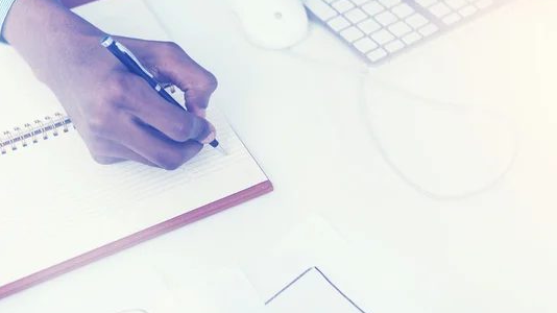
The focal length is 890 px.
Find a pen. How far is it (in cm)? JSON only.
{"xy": [144, 74], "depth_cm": 67.4}
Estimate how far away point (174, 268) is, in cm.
64.2
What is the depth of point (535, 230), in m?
0.65
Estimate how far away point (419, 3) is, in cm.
76.8
